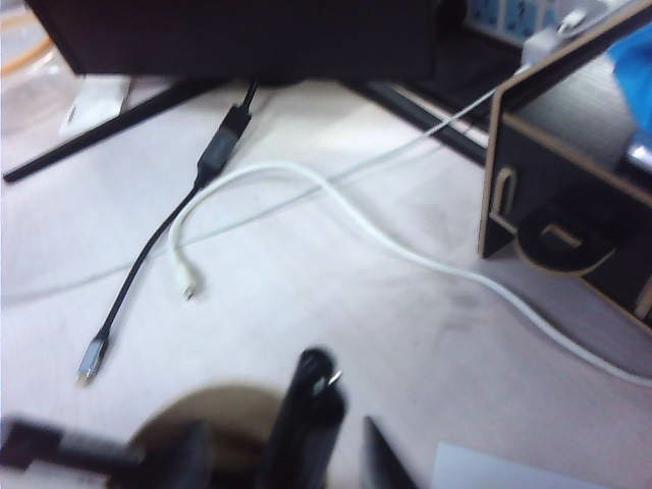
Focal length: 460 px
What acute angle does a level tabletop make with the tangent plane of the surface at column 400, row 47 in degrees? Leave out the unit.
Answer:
87
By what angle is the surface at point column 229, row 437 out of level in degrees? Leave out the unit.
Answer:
68
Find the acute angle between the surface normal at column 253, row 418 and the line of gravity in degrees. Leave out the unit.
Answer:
71
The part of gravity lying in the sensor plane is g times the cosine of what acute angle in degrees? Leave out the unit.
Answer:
48
